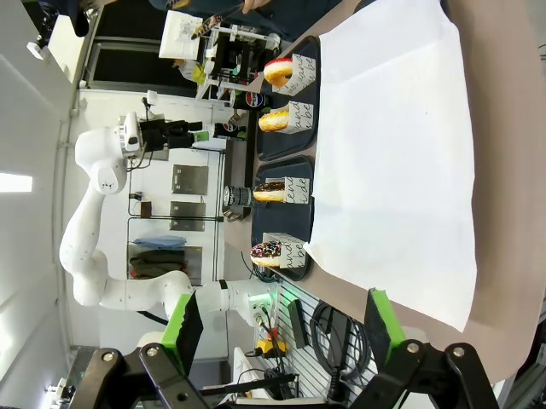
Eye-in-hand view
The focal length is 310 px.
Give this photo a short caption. Donuts on trays in a robot lab
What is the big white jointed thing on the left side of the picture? A robot arm
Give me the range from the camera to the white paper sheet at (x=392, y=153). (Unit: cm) 37.3
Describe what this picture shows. A sideways view from a gripper with black and green fingers shows a table with a large white sheet and donuts in paper sleeves on dark trays, with a white robot arm and lab equipment beyond.
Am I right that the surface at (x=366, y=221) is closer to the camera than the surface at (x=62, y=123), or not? yep
